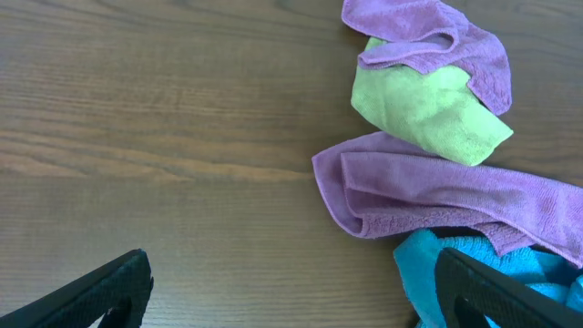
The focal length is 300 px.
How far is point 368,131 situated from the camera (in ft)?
1.16

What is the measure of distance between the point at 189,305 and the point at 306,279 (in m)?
0.11

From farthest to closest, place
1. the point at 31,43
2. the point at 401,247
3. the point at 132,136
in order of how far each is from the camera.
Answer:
1. the point at 31,43
2. the point at 132,136
3. the point at 401,247

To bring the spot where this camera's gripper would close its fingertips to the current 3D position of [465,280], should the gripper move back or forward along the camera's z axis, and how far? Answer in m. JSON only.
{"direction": "back", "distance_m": 0.019}

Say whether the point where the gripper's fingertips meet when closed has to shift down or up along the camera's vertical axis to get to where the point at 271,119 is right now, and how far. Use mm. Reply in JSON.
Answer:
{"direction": "up", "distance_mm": 85}

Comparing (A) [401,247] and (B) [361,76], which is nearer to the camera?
(A) [401,247]

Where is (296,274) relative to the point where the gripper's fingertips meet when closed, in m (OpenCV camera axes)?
(0.008, 0.076, 0.196)

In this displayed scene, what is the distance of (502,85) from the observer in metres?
0.36

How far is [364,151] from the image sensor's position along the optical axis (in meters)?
0.32

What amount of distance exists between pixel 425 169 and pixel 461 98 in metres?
0.10

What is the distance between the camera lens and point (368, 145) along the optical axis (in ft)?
1.07

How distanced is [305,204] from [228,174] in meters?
0.09

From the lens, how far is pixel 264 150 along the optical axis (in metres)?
0.33

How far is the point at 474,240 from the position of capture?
0.29 metres

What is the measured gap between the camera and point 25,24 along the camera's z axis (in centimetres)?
35.2

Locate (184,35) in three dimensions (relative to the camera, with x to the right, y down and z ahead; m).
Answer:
(-0.132, -0.161, 0.372)

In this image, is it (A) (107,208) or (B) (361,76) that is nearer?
(A) (107,208)

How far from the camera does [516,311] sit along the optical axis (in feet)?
0.20

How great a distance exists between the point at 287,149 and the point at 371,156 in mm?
92

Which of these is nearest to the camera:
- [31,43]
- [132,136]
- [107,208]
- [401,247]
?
[401,247]

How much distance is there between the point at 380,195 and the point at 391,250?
0.06 m

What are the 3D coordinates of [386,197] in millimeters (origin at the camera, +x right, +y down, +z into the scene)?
(103, 36, 311)

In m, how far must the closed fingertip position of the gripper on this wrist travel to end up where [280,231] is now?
0.21

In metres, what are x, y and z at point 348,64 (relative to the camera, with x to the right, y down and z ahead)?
(0.077, -0.128, 0.383)

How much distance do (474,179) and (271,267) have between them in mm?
239

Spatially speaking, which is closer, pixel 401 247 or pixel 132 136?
pixel 401 247

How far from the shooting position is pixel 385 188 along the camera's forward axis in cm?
31.0
